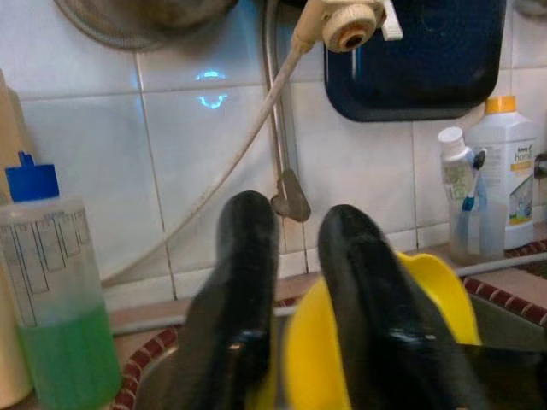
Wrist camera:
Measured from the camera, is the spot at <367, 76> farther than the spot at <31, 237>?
yep
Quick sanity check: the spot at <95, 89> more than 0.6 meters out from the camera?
nope
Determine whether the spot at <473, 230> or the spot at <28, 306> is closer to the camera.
spot at <28, 306>
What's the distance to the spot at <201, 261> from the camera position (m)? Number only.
0.460
